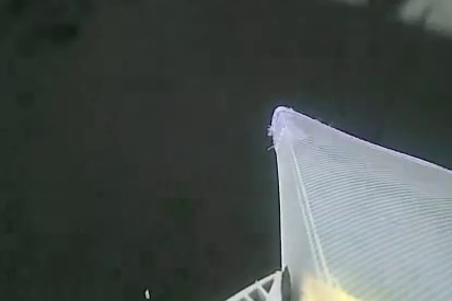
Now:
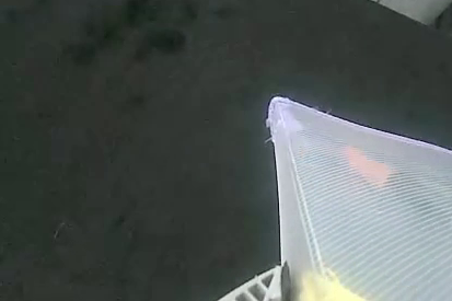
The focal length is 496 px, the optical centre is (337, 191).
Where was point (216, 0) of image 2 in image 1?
out of view
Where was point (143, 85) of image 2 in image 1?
[36, 83]
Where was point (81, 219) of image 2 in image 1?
out of view
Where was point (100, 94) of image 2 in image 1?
out of view
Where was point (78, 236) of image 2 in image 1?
out of view
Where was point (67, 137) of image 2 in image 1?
out of view
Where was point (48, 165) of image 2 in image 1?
out of view
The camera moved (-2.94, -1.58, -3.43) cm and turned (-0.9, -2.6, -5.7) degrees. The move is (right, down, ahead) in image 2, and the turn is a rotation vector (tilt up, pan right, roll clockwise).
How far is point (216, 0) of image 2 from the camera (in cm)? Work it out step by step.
In image 1: out of view, so can't triangulate
Depth ≈ 38.4 cm
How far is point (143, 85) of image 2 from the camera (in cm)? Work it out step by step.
In image 1: (36, 83)
Lens distortion: small
Corrected for the turn = (36, 83) rotated by (0.9, 2.6, 5.7) degrees = (77, 50)
Disparity in x = 77 - 143 = -66 px
Pixels from centre = 77 - 337 = -260 px
Depth = (focal length * move right - pixels from centre * move ahead) / disparity = (496 * (-2.94) - (-260) * (-3.43)) / (-66) = (-1458.24 - 891.8) / (-66) = -2350.04 / (-66) = 35.6 cm
